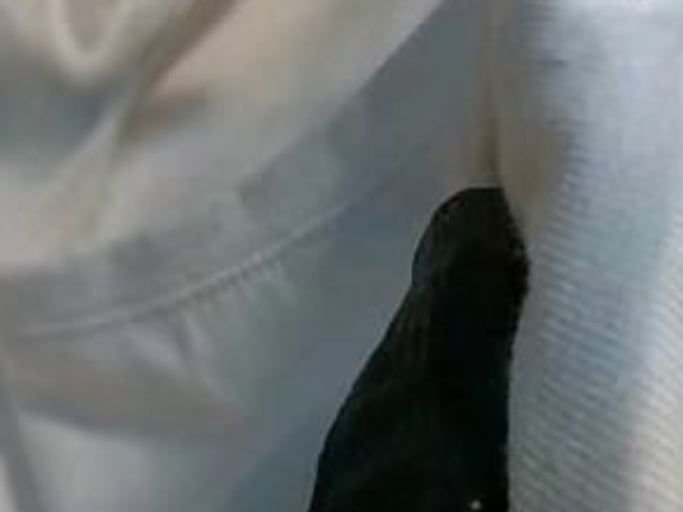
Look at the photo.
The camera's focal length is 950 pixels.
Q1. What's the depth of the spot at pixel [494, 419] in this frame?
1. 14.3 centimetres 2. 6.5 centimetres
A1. 2

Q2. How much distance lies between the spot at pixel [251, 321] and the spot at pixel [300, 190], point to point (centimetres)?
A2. 2.0 centimetres

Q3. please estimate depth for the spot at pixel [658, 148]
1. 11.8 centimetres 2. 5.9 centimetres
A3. 2

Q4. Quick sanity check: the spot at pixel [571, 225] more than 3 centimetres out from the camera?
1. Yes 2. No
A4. 1

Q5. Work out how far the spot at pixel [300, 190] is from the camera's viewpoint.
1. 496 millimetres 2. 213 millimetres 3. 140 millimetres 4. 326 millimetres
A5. 3

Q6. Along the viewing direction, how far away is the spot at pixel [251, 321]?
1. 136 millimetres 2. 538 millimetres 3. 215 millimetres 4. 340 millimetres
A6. 1

